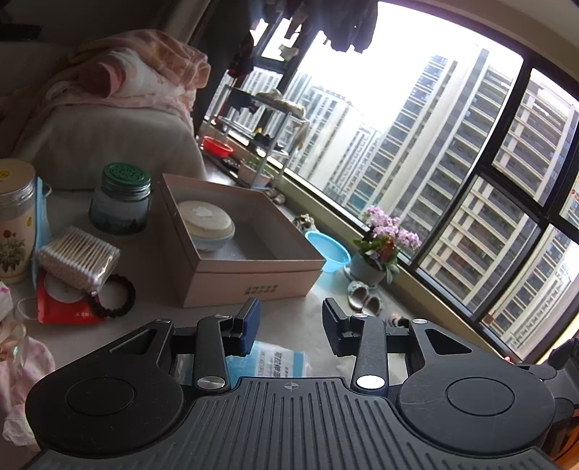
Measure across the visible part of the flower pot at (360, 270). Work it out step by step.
Actual size ≈ 23.4 cm
Edge pixels: (351, 261), (379, 282)
Size in the image = √((379 − 351)² + (282 − 261)²) = 35 px
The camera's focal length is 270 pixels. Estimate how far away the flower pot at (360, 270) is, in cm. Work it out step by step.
Depth = focal length × actual size ÷ size in the image = 270 × 23.4 ÷ 35 = 180.5 cm
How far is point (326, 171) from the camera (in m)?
2.415
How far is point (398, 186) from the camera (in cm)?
206.6
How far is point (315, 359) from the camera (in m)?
0.298
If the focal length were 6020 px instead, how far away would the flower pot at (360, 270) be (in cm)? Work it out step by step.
Depth = focal length × actual size ÷ size in the image = 6020 × 23.4 ÷ 35 = 4024.8 cm
